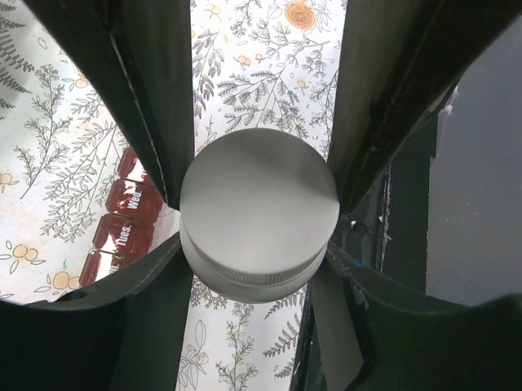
**What's the grasp width for the white cap in cm? No need to be exact.**
About 4 centimeters.

